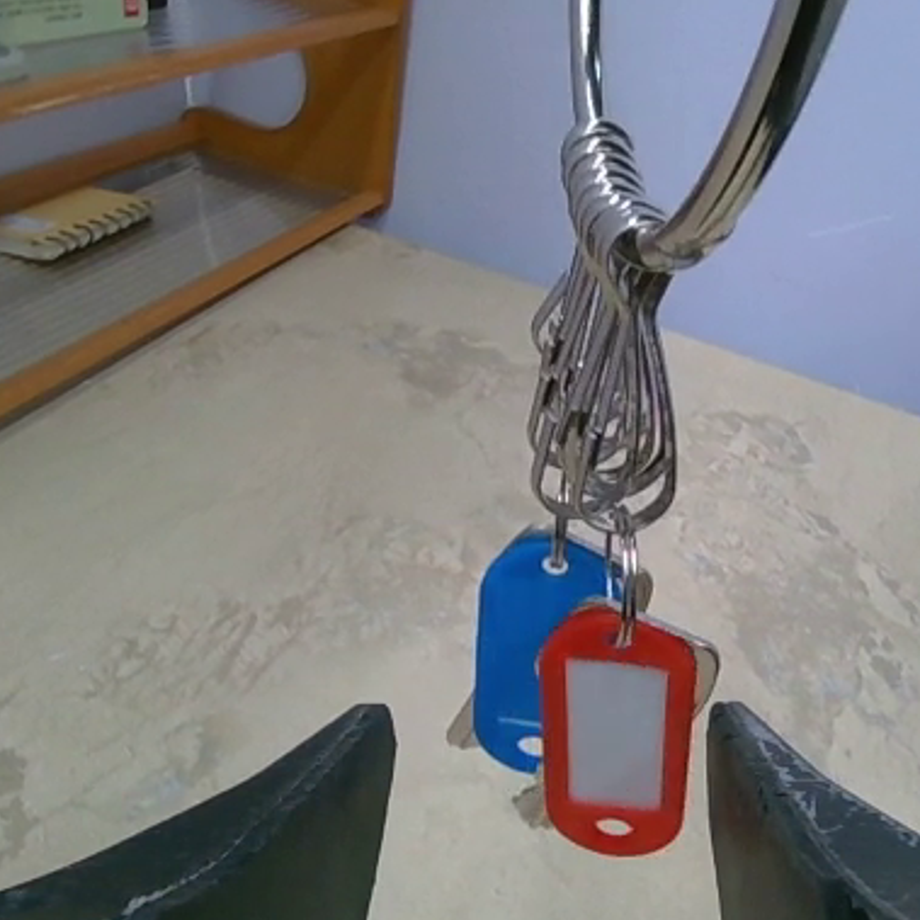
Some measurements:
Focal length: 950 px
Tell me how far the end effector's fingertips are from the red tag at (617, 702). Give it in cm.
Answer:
1.5 cm.
